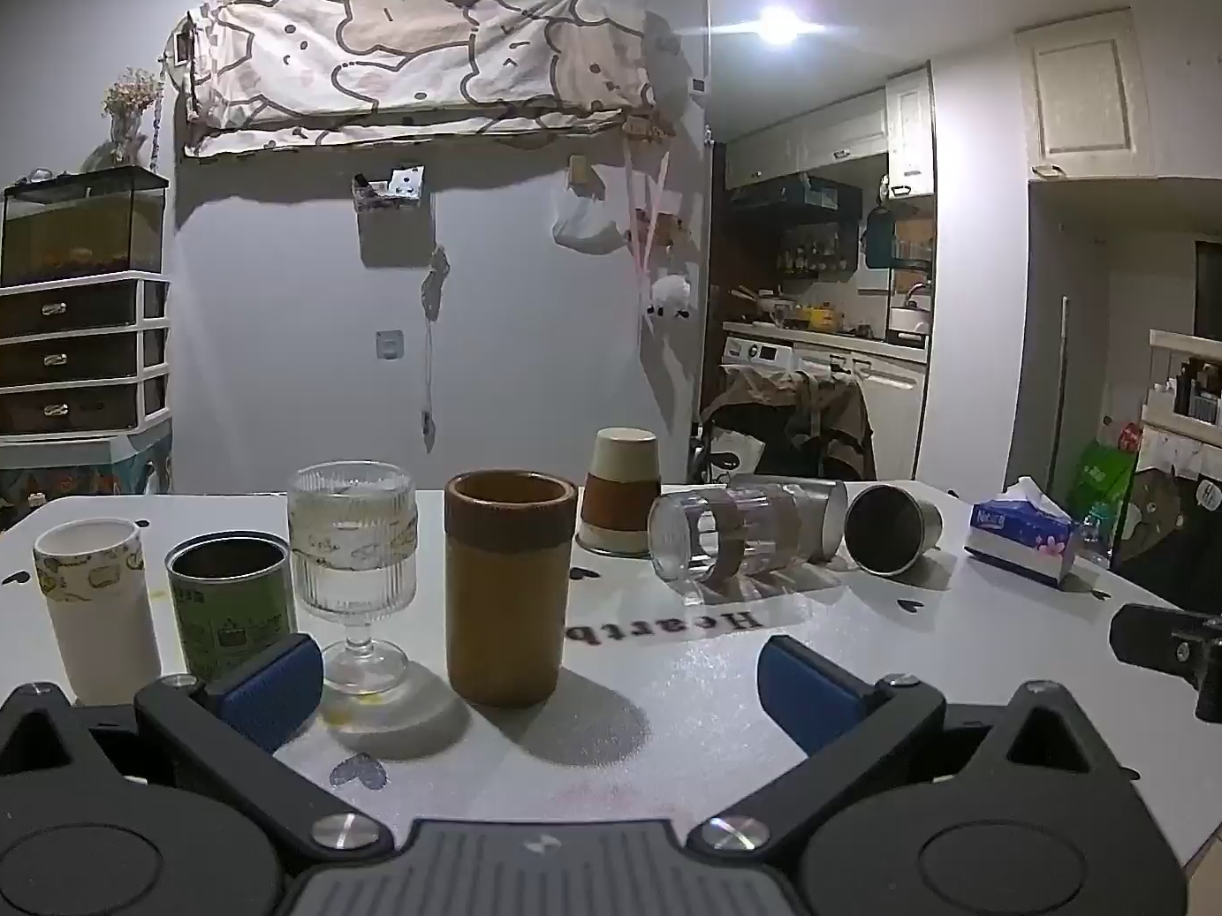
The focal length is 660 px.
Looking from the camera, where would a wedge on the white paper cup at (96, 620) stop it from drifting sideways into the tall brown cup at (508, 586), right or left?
right
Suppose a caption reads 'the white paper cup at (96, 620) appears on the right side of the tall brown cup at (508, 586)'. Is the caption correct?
no
